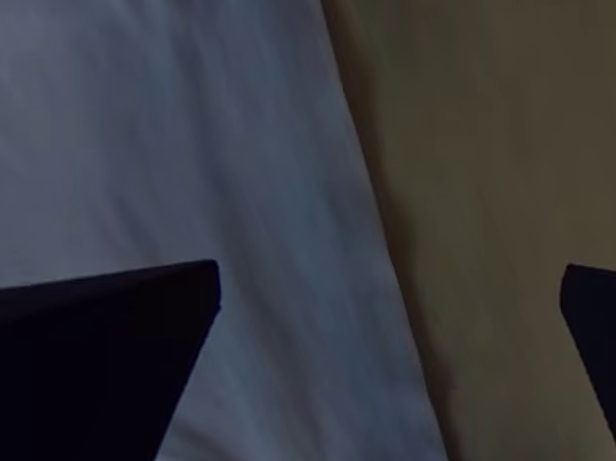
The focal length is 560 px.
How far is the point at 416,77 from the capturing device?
0.189 metres

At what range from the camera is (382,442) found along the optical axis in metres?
0.216

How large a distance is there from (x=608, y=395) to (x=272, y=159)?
5.75 inches

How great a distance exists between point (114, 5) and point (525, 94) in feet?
0.549

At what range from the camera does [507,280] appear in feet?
0.640

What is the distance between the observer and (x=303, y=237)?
207mm

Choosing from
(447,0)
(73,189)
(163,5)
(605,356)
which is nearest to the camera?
(605,356)

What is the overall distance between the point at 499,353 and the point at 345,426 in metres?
0.068

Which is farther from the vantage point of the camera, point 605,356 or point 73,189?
point 73,189

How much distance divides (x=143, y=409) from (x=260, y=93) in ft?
0.459

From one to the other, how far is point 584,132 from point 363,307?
4.07 inches

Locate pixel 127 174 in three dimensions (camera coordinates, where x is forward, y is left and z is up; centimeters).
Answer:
(22.1, 7.4, 2.1)

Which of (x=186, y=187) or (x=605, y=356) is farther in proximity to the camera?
(x=186, y=187)

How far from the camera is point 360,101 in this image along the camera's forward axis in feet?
0.643

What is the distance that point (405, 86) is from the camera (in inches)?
7.52

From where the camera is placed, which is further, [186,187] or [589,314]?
[186,187]

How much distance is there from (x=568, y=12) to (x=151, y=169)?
170mm

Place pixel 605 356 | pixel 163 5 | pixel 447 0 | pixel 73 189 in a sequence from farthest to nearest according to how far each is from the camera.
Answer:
pixel 73 189, pixel 163 5, pixel 447 0, pixel 605 356

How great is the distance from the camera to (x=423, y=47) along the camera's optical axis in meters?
0.187

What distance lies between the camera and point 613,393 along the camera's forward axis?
8.5 cm

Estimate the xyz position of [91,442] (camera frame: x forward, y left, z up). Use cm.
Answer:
(7.4, 3.2, -3.2)

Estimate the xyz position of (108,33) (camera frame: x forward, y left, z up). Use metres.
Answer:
(0.213, 0.086, 0.078)

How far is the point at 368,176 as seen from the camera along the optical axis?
0.198m
